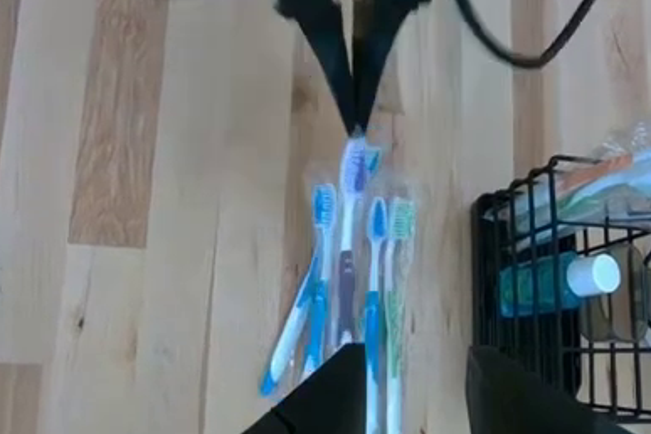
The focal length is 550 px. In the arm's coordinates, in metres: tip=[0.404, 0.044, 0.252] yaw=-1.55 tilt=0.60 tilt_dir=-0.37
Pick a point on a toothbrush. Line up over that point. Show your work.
Toothbrush: at (325, 195)
Spot straight below the gripper: (281, 373)
Offset right in the picture: about 0.022 m
Offset up in the picture: about 0.115 m
Picture right, in the arm's axes = (cos(yaw), sin(yaw)) = (cos(-1.55), sin(-1.55)) = (0.021, -1.000)
Picture up, in the arm's axes = (-sin(yaw), cos(yaw)) = (1.000, 0.021)
Move = offset right * picture right + offset up * picture up = 0.022 * (0.021, -1.000) + 0.115 * (1.000, 0.021) = (0.115, -0.020) m
Target = tip + move = (0.404, 0.044) + (0.115, -0.020) = (0.519, 0.024) m
Distance to move = sqrt(0.115^2 + (-0.020)^2) = 0.117 m
Lined up to begin with (within 0.02 m)? 0.117 >= 0.02, so no
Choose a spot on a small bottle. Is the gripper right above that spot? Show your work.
Small bottle: at (587, 271)
Spot straight below the gripper: (281, 373)
Offset right in the picture: about 0.162 m
Offset up in the picture: about 0.058 m
Picture right, in the arm's axes = (cos(yaw), sin(yaw)) = (cos(-1.55), sin(-1.55)) = (0.021, -1.000)
Picture up, in the arm's axes = (-sin(yaw), cos(yaw)) = (1.000, 0.021)
Move = offset right * picture right + offset up * picture up = 0.162 * (0.021, -1.000) + 0.058 * (1.000, 0.021) = (0.061, -0.161) m
Target = tip + move = (0.404, 0.044) + (0.061, -0.161) = (0.465, -0.117) m
Distance to move = sqrt(0.061^2 + (-0.161)^2) = 0.172 m
Lined up (within 0.02 m)? 0.172 >= 0.02, so no
